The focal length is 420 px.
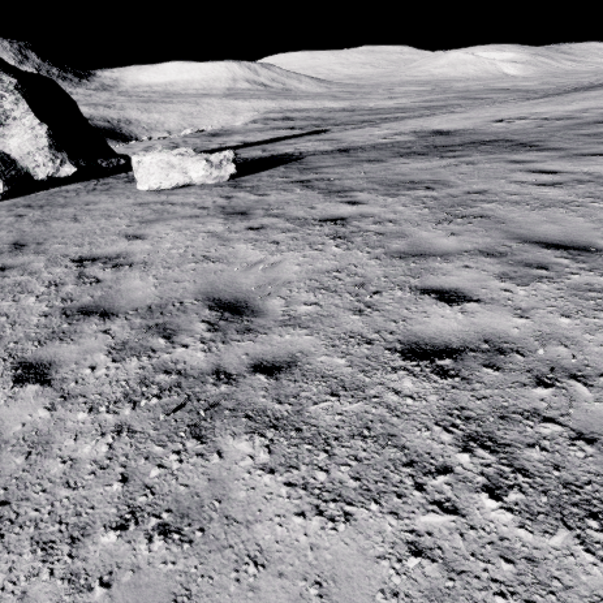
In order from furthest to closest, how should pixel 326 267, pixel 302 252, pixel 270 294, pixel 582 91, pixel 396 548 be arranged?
pixel 582 91 → pixel 302 252 → pixel 326 267 → pixel 270 294 → pixel 396 548

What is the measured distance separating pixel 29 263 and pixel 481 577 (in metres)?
7.67

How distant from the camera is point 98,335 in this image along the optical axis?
4573mm

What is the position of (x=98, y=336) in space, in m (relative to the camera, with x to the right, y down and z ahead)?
(-2.13, 0.34, 4.55)

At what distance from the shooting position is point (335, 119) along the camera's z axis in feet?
208

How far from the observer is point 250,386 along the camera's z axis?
3.46 metres

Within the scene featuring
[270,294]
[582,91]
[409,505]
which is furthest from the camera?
[582,91]

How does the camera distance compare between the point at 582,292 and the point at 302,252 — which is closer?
the point at 582,292

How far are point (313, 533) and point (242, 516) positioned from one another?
0.42m

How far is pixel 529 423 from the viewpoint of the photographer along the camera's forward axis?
2727 mm

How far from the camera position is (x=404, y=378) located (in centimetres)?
328

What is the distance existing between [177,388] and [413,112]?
65.0 metres

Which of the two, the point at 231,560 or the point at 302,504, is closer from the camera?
the point at 231,560

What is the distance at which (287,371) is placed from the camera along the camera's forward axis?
3563 mm

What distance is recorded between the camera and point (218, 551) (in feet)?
7.58

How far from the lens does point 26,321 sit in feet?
16.8

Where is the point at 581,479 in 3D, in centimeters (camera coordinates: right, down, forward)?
(156, 98, 235)

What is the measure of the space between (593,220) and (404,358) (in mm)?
4158

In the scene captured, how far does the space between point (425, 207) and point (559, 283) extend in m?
3.25

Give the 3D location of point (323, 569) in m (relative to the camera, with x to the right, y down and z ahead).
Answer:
(0.11, 1.29, 2.15)

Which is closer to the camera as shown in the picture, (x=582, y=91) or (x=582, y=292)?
(x=582, y=292)

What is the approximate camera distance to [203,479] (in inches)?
107

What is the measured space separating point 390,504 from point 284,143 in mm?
24069
